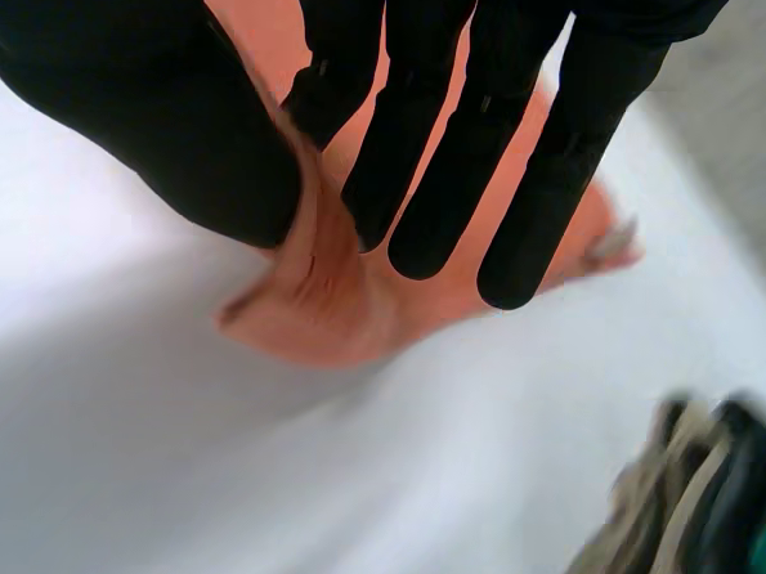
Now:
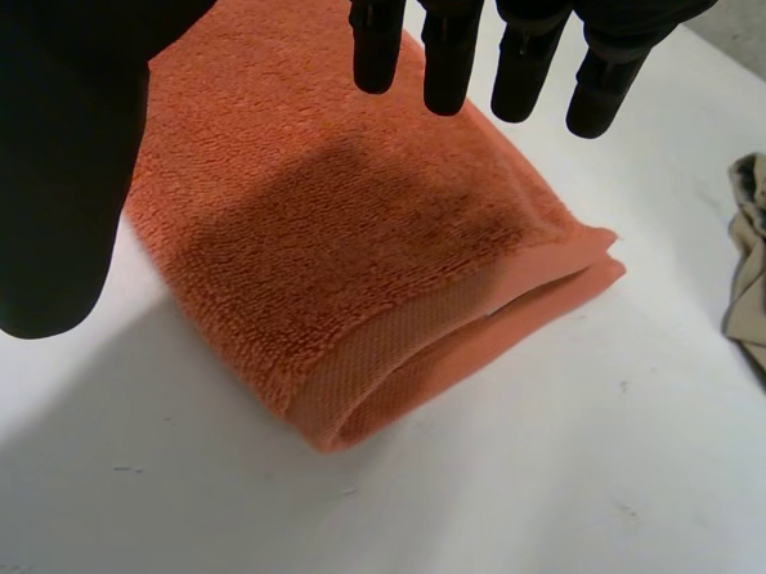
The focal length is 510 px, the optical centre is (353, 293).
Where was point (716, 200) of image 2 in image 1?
[621, 438]
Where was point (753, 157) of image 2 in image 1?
[685, 403]
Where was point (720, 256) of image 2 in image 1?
[582, 516]
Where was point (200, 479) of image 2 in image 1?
out of view
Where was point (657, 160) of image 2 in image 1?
[574, 369]
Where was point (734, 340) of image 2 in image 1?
out of view
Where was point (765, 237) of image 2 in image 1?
[642, 512]
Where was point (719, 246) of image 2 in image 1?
[588, 502]
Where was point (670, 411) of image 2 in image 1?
out of view
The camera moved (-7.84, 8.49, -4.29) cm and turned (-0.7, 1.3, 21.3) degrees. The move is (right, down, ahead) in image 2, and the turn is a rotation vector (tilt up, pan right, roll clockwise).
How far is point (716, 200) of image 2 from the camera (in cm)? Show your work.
In image 1: (621, 438)
Lens distortion: small
Without the rotation = (621, 438) rotated by (0.7, -1.3, -21.3) degrees = (639, 326)
Parallax in y = 326 - 200 = 126 px
Pixels from centre = 326 - 293 = 33 px
Depth = (focal length * move down - pixels from centre * move ahead) / parallax = (510 * 8.49 - 33 * (-4.29)) / 126 = (4329.9 - (-141.57)) / 126 = 4471.47 / 126 = 35.5 cm
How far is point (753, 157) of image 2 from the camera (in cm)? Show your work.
In image 1: (685, 403)
Lens distortion: small
Without the rotation = (685, 403) rotated by (0.7, -1.3, -21.3) degrees = (684, 271)
Parallax in y = 271 - 157 = 114 px
Pixels from centre = 271 - 293 = -22 px
Depth = (focal length * move down - pixels from centre * move ahead) / parallax = (510 * 8.49 - (-22) * (-4.29)) / 114 = (4329.9 - 94.38) / 114 = 4235.52 / 114 = 37.2 cm
